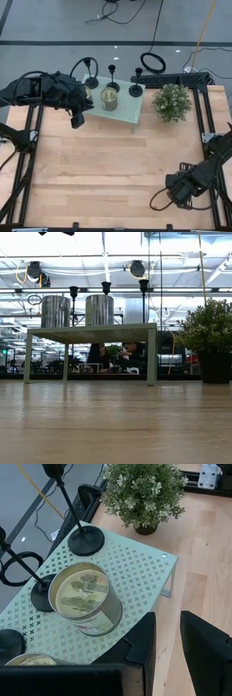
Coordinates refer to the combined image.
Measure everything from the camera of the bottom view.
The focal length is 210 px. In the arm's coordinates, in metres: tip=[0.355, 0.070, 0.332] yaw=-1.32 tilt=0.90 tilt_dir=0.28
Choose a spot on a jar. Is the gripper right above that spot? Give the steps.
Jar: pixel (84, 598)
Going straight down, the gripper lands at: (159, 683)
Gap right in the image ≈ -0.094 m
Gap up in the image ≈ 0.078 m
Image right, in the arm's axes = (cos(yaw), sin(yaw)) = (cos(-1.32), sin(-1.32)) = (0.248, -0.969)
Image up, in the arm's axes = (-sin(yaw), cos(yaw)) = (0.969, 0.248)
Move = gap right × image right + gap up × image up = -0.094 × (0.248, -0.969) + 0.078 × (0.969, 0.248) = (0.052, 0.110) m
Target = tip + move = (0.355, 0.070) + (0.052, 0.110) = (0.407, 0.180) m
Distance to move = √(0.052² + 0.110²) = 0.122 m
Lined up (within 0.02 m)? 0.122 ≥ 0.02, so no
